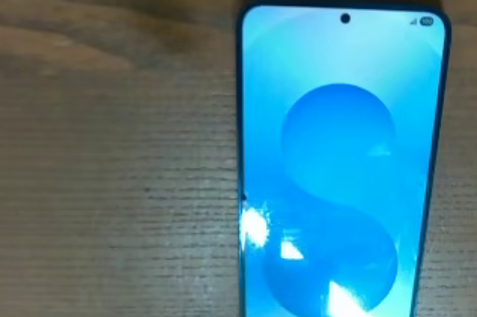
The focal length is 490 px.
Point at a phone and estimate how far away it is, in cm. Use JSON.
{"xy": [343, 63], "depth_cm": 17.3}
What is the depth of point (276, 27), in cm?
16.8
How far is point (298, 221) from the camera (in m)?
0.194
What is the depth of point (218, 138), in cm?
18.9
